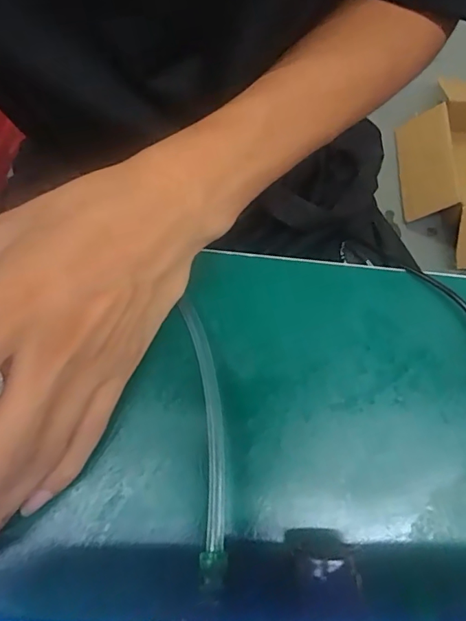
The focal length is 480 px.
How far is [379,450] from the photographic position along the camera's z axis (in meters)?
0.221

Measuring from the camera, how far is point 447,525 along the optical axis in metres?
0.210

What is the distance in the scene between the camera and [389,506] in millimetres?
214

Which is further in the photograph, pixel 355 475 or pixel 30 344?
pixel 355 475

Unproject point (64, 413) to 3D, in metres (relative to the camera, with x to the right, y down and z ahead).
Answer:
(-0.065, 0.039, 0.207)

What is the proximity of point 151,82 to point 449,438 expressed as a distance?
0.795 feet

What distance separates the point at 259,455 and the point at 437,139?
0.970 m

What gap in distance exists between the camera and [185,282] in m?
0.238

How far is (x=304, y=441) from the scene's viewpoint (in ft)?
0.742

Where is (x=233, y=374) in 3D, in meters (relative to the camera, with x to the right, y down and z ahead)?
(0.001, 0.029, 0.236)

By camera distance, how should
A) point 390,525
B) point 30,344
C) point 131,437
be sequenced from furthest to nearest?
point 131,437
point 390,525
point 30,344

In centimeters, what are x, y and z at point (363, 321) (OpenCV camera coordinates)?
(6.6, 0.5, 23.8)

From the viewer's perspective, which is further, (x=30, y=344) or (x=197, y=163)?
(x=197, y=163)

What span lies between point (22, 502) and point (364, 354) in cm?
15.6

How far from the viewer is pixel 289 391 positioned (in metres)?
0.232

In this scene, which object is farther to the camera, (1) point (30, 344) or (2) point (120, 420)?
(2) point (120, 420)

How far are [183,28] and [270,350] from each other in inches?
7.05

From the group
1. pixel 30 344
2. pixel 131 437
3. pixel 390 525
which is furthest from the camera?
pixel 131 437

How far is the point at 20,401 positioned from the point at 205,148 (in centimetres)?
13.1

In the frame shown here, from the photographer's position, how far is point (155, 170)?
0.217 metres

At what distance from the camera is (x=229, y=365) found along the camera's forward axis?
23.7cm

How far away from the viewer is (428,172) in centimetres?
97.3

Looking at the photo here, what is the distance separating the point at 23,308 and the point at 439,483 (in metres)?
0.187
